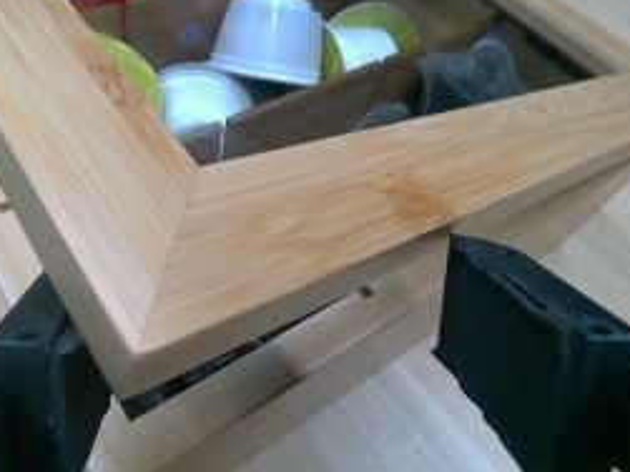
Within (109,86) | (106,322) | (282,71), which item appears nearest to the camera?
(106,322)

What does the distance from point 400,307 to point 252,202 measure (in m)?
0.071

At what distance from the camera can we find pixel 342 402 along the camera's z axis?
20.6cm

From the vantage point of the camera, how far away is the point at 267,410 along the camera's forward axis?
0.131m

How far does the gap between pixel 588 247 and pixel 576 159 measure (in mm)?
155

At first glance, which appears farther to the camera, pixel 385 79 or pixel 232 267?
pixel 385 79

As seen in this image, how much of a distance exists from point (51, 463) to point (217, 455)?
0.264ft

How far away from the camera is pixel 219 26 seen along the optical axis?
0.228m

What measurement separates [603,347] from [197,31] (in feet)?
0.656

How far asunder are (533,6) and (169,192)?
0.692 ft

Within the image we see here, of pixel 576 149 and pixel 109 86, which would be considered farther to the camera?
pixel 576 149

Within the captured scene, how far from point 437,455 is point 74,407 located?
16.6cm

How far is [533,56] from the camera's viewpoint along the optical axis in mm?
234

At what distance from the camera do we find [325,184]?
0.306 ft

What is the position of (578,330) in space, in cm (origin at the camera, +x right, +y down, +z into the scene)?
(3.2, 1.2, 7.2)

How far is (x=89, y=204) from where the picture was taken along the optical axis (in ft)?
0.239

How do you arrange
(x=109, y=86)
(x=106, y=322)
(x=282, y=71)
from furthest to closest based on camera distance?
1. (x=282, y=71)
2. (x=109, y=86)
3. (x=106, y=322)

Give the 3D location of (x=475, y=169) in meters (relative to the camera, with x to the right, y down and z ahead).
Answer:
(0.032, -0.013, 0.116)

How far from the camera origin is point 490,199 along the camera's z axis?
4.22 inches

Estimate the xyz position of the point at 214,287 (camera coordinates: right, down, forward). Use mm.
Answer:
(-14, 7, 72)

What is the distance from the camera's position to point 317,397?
169 mm

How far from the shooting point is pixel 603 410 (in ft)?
0.241

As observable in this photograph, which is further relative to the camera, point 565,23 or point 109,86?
point 565,23
